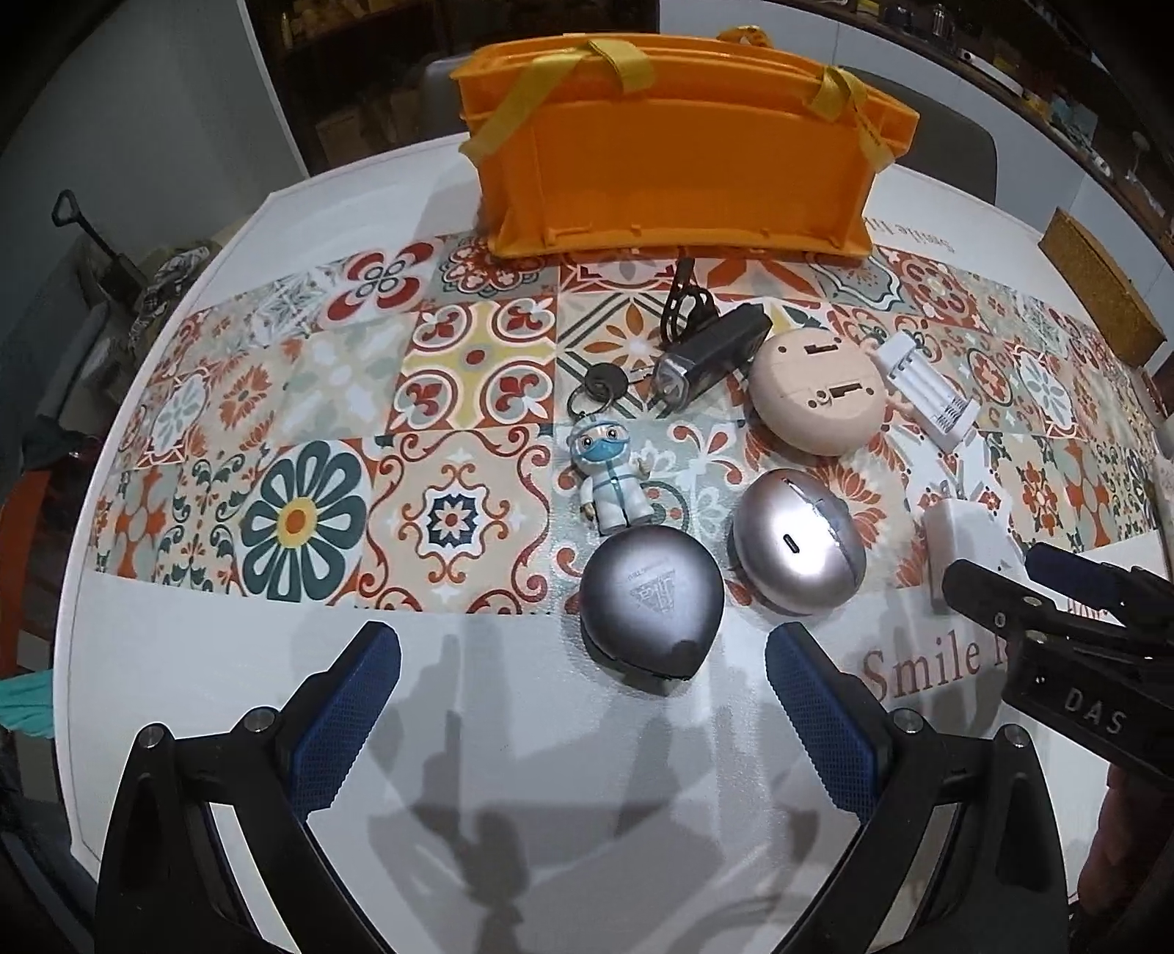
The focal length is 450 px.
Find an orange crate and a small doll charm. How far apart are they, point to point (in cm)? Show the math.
Orange crate: at (719, 153), depth ≈ 20.6 cm
Small doll charm: at (613, 498), depth ≈ 18.5 cm
Offset in the image plane ≈ 22.1 cm
Depth offset = 20.6 − 18.5 = 2.1 cm
Total distance = √(offset in the image plane² + depth offset²) = √(22.1² + 2.1²) = 22.2 cm
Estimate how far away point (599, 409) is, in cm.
21.5
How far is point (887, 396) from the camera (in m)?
0.218
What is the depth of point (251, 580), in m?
0.195
